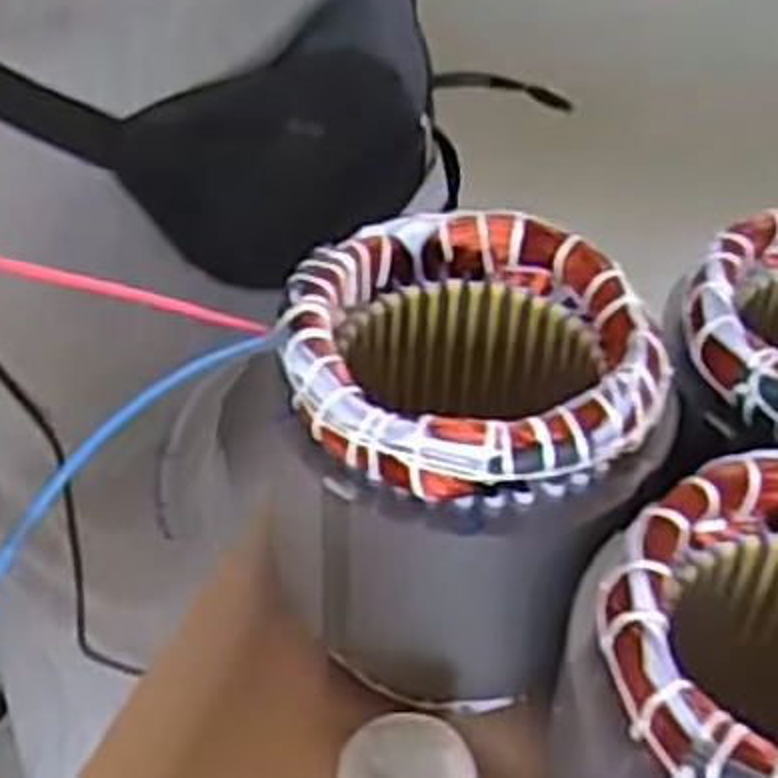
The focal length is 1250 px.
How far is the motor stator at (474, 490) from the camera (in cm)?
50.3
